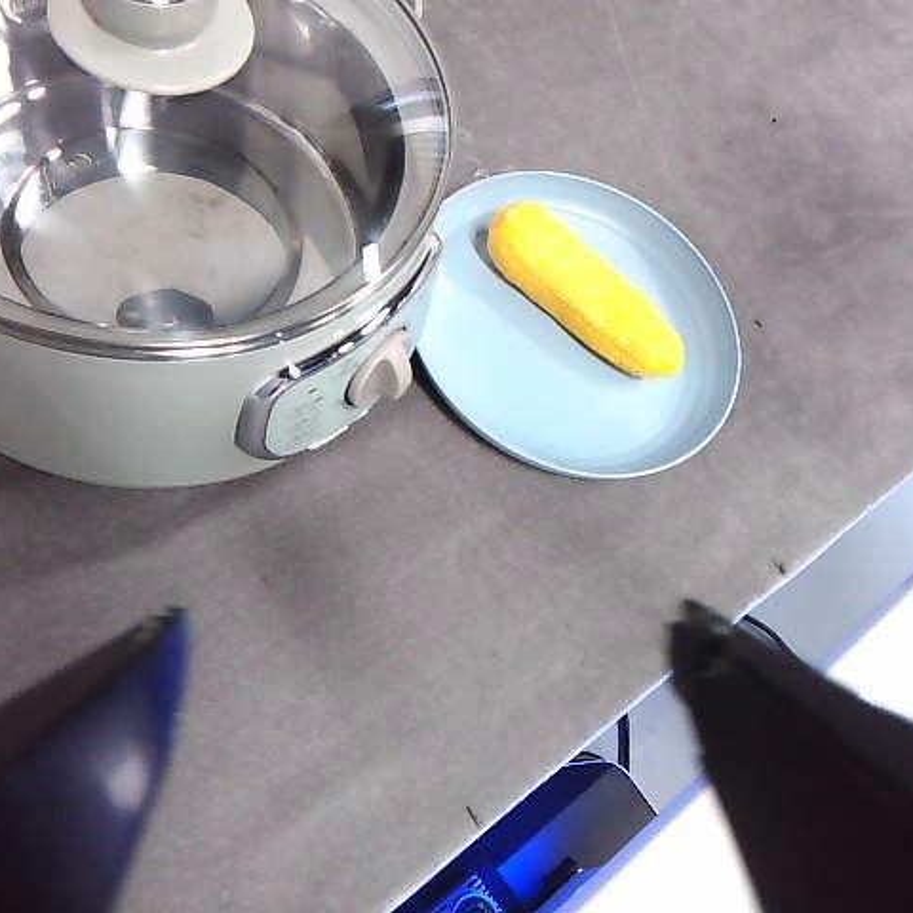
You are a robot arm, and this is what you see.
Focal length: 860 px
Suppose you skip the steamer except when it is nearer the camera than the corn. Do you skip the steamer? no
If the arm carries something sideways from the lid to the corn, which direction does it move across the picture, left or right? right
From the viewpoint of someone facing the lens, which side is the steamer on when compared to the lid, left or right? right
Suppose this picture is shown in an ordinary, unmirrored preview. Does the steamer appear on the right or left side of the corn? left
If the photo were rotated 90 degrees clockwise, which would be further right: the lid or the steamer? the lid
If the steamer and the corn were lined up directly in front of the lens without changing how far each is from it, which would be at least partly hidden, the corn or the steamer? the corn
